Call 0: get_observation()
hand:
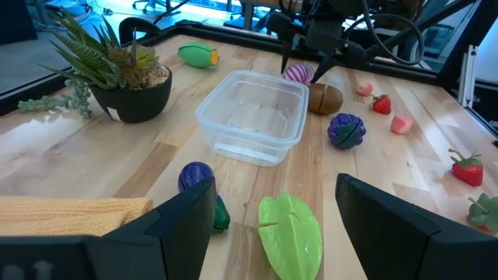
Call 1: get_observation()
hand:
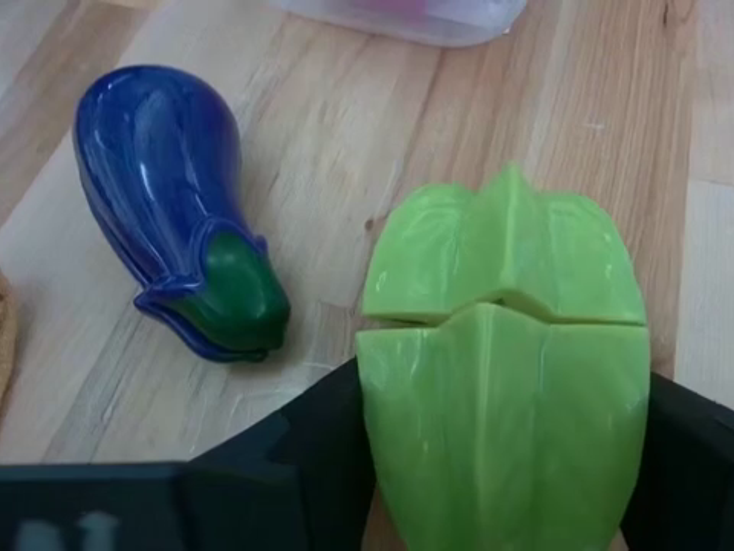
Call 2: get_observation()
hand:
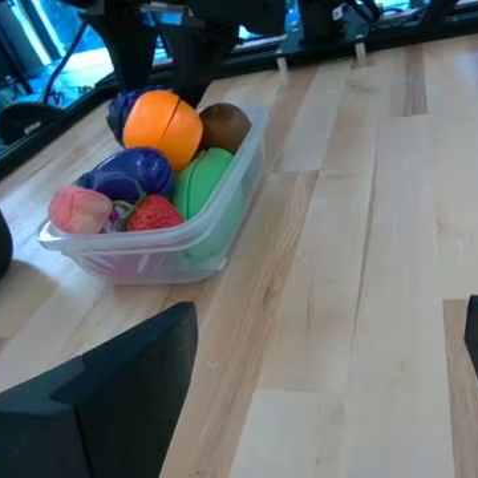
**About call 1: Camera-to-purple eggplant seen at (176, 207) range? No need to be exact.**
Seen from the camera, the purple eggplant seen at (176, 207) lies at a depth of 10 centimetres.

